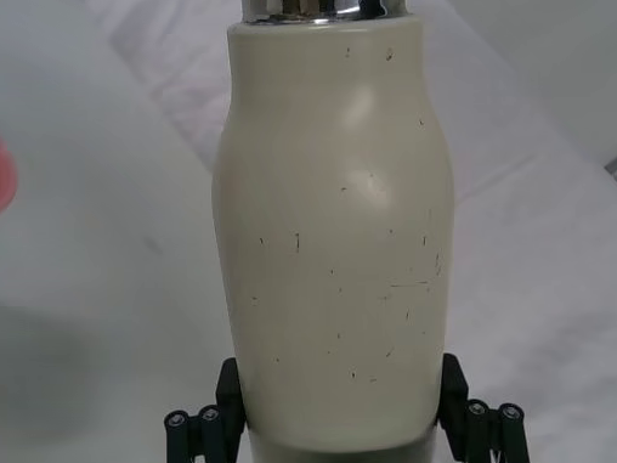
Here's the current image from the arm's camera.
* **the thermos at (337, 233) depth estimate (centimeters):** 10.9
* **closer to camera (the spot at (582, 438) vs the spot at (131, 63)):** spot at (582, 438)
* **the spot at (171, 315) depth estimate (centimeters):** 33.8
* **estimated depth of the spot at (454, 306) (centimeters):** 52.2
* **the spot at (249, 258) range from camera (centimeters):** 12.0
